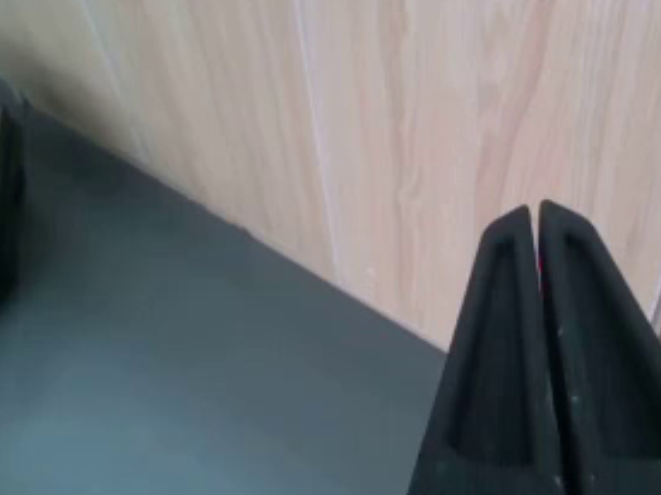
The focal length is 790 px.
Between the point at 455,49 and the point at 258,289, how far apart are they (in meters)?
0.602

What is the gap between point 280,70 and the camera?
0.915 meters

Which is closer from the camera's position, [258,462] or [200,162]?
[258,462]

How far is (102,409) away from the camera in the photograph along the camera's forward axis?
112.6 centimetres

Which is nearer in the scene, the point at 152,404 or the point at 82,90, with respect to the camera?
the point at 152,404

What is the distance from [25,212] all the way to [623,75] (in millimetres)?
1062

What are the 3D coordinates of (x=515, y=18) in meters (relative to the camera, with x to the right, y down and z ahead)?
(0.158, -0.196, 0.660)

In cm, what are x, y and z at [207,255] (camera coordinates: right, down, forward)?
(-18.7, 1.6, 127.8)

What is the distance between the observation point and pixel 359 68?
0.823 meters

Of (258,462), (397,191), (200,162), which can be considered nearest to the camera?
(397,191)

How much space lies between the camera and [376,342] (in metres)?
1.136

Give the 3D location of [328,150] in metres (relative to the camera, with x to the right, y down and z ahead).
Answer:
(0.000, -0.114, 0.950)

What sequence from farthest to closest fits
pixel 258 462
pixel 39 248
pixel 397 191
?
pixel 39 248, pixel 258 462, pixel 397 191

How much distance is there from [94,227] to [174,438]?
16.83 inches

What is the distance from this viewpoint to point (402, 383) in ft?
3.568

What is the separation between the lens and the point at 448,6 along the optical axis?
0.697m

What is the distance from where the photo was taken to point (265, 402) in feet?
3.598

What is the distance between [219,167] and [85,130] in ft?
1.094

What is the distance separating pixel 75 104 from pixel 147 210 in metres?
0.196

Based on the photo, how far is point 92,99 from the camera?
1.271 metres

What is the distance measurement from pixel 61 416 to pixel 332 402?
1.205 feet

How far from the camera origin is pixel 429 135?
0.821m
